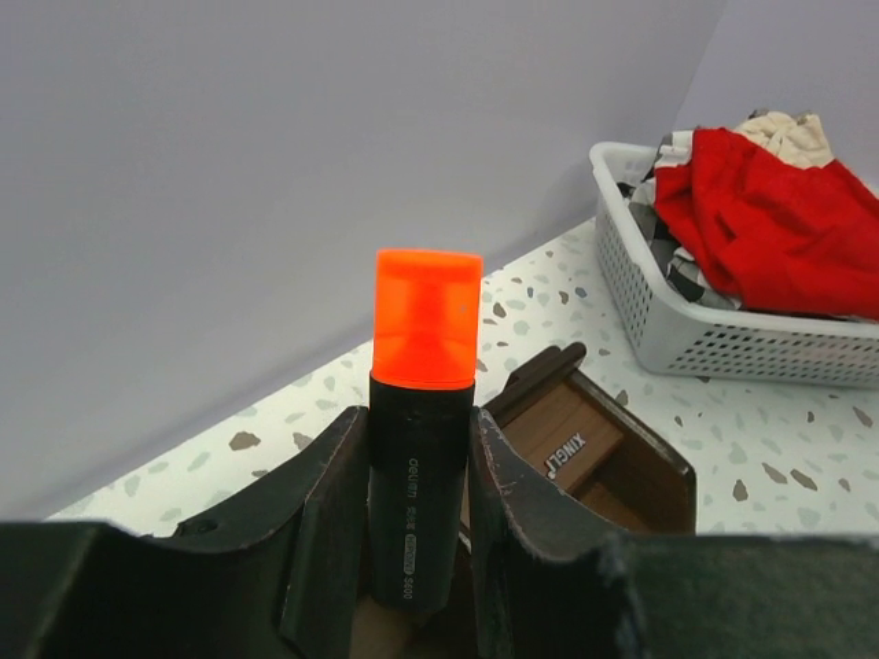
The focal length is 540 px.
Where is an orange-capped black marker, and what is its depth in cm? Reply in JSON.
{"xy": [426, 288], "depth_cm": 12.6}
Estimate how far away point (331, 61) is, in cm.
29.0
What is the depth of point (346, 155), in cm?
33.5
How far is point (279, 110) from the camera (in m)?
0.284
